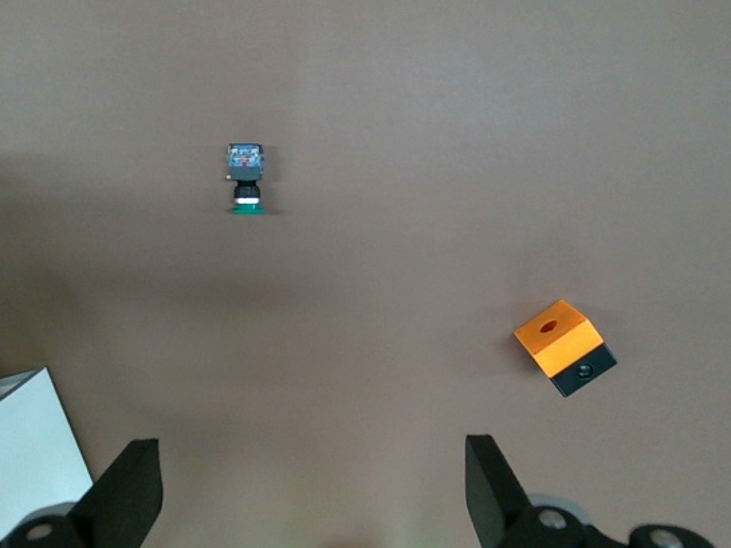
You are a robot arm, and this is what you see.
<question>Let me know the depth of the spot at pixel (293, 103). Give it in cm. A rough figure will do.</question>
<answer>57 cm</answer>
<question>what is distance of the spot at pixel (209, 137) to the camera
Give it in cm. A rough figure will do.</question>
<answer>58 cm</answer>
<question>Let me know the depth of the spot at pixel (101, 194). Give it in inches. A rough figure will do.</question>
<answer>23 in</answer>
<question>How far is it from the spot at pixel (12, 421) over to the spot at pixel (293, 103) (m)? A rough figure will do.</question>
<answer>0.47 m</answer>
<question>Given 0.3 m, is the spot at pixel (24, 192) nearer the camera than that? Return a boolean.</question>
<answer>False</answer>
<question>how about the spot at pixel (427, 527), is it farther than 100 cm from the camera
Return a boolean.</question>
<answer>False</answer>
